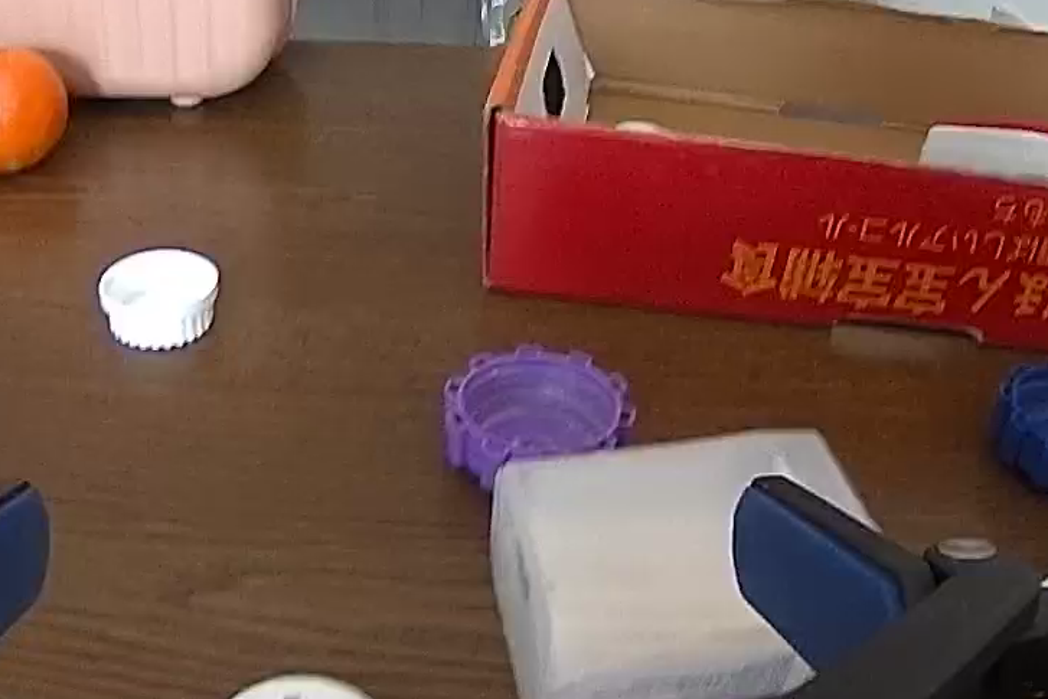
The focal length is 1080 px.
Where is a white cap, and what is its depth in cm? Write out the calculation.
Position in the image: (159, 297)
Edges: (98, 300), (216, 300)
Apparent span = 216 - 98 = 118 px
True span ≈ 4.1 cm
Depth = focal length · true span / apparent span = 1080 · 4.1 / 118 = 37.5 cm
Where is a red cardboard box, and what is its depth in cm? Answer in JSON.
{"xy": [862, 258], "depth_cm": 35.2}
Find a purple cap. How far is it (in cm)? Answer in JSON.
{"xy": [534, 402], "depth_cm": 30.7}
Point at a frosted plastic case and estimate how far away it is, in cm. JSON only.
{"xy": [617, 582], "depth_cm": 22.1}
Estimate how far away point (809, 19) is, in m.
0.534
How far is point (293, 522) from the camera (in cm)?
28.5
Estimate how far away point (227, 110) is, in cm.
54.3
